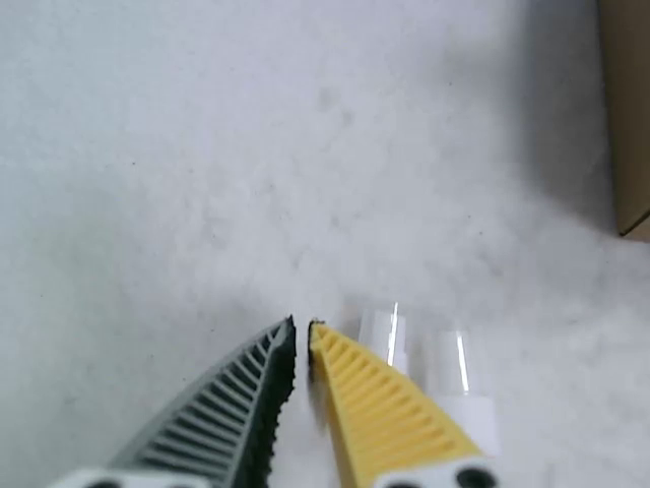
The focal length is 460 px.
- How far is pixel (106, 424) from where the picture was taken? No need to be exact.
- 0.16 m.
- how much farther is pixel (568, 35) compared to pixel (414, 251)
No need to be exact.
- 0.04 m.
- distance from camera to pixel (127, 265)? No need to be exact.
- 0.18 m.
- So how far away from us is pixel (212, 85) in this picture? No need to be exact.
- 0.22 m.
- Please verify whether the lens is less than 0.33 m from pixel (105, 103). Return a boolean.
- True
